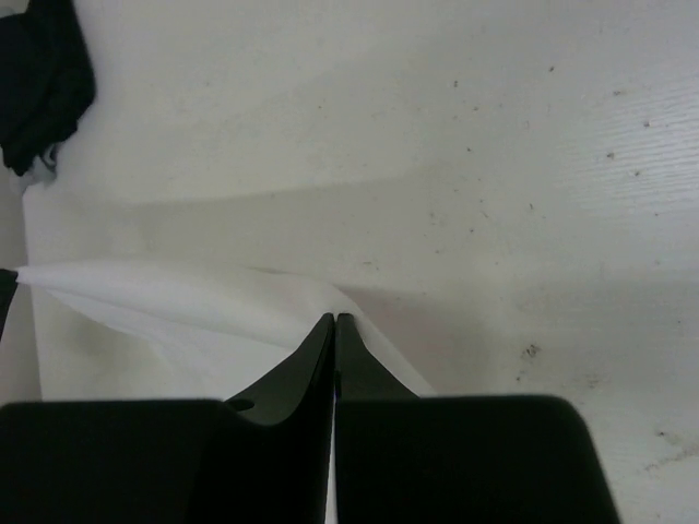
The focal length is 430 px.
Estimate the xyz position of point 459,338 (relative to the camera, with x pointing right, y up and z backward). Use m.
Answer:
(0.065, -0.044, -0.261)

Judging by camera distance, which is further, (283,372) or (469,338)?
(469,338)

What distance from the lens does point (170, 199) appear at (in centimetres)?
42.2

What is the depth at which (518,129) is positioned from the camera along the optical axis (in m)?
0.233

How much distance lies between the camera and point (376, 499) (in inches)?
1.15

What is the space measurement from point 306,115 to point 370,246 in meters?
0.111

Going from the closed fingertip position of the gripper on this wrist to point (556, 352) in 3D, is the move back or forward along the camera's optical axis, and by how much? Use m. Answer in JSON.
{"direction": "forward", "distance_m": 0.081}

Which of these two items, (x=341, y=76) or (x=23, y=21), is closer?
(x=341, y=76)

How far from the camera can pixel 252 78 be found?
0.347 metres

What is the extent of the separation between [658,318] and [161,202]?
419 millimetres

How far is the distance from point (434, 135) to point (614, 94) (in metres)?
0.095

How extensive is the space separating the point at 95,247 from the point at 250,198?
0.284 meters

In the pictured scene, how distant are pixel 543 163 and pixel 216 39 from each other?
0.297 m

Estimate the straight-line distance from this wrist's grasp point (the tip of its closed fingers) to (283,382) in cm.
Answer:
6.3

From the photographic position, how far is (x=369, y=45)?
11.12 inches

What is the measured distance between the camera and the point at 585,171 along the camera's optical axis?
21.6 centimetres

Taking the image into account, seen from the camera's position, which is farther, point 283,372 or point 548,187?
point 548,187

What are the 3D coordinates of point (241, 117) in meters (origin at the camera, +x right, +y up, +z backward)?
(-0.091, 0.124, -0.356)

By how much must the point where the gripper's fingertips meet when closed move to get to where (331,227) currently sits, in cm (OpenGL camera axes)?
(-0.9, 4.7, -16.1)

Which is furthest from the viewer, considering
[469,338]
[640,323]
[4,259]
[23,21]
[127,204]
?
[4,259]

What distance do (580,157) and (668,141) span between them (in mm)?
37

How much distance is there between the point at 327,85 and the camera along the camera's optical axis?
0.305 metres

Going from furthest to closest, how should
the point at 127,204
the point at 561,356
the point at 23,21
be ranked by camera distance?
the point at 23,21, the point at 127,204, the point at 561,356

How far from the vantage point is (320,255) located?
0.318 m

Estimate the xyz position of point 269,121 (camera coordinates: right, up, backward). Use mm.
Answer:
(-65, 114, -339)

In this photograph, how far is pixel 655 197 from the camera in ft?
0.658

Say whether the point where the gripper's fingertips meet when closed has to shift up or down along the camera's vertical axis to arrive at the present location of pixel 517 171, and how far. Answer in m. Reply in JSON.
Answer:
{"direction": "up", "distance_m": 0.071}
